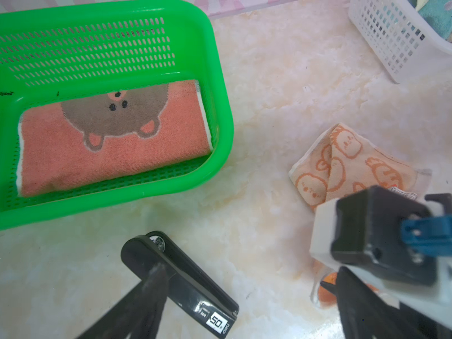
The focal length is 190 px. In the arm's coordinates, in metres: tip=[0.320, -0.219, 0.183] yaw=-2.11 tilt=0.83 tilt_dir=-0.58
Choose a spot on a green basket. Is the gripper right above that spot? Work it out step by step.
Green basket: pixel (73, 44)
Where the gripper would land: (241, 257)
Error right in the picture: about -0.249 m
Error up in the picture: about 0.273 m
Picture right, in the arm's axes = (cos(yaw), sin(yaw)) = (cos(-2.11), sin(-2.11)) = (-0.513, -0.858)
Picture up, in the arm's axes = (-sin(yaw), cos(yaw)) = (0.858, -0.513)
Move = error right * picture right + error up * picture up = -0.249 * (-0.513, -0.858) + 0.273 * (0.858, -0.513) = (0.362, 0.074) m
Goal = tip + move = (0.320, -0.219) + (0.362, 0.074) = (0.682, -0.145) m
Distance to move = sqrt(0.362^2 + 0.074^2) = 0.369 m
Lined up (within 0.02 m)? 0.369 >= 0.02, so no
